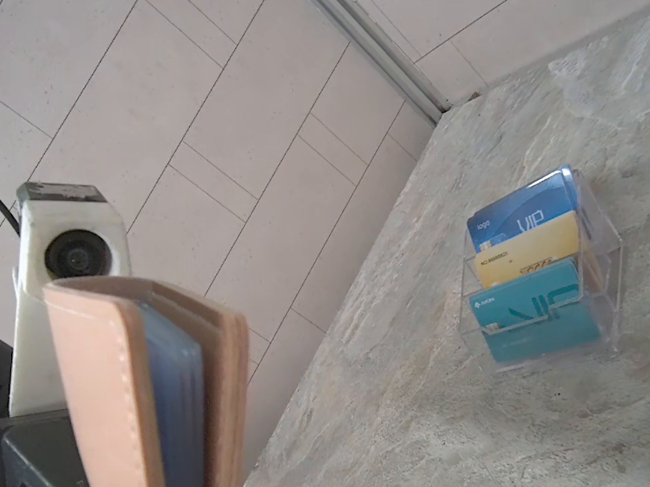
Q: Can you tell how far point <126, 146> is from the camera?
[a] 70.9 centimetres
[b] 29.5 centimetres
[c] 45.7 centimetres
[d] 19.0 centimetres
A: a
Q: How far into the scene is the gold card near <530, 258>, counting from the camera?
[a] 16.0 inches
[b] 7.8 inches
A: a
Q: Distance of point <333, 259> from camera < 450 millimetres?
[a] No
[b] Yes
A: a
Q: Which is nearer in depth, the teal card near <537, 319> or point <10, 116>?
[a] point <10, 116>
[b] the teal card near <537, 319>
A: b
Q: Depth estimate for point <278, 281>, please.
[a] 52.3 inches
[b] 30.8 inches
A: b
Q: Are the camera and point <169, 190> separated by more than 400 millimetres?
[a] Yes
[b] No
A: a
